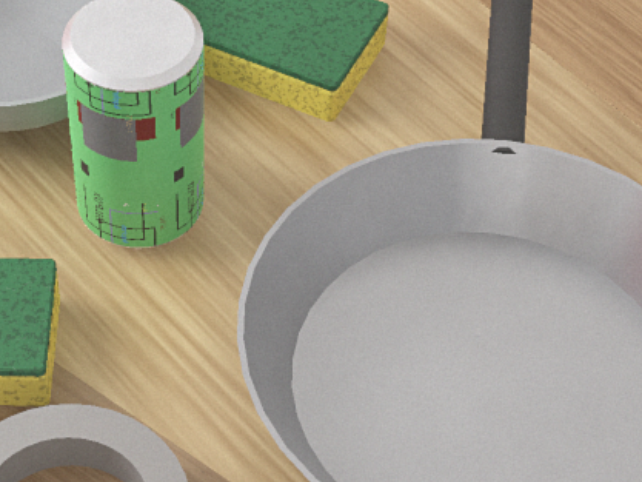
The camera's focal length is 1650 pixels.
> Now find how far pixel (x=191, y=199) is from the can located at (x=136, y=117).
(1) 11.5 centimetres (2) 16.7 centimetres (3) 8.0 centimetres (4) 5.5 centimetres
3
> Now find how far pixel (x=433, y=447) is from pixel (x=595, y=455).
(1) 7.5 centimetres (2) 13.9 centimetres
1
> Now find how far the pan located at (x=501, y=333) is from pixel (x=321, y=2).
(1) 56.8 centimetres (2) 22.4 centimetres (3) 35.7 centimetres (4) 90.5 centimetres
2
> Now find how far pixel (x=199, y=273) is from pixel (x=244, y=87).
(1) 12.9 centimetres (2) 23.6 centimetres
1
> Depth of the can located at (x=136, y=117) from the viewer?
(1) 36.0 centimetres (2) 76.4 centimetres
2
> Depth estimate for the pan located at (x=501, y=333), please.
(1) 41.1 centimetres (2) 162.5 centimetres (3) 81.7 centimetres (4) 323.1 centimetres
3
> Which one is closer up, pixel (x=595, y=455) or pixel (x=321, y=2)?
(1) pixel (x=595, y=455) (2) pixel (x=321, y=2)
1
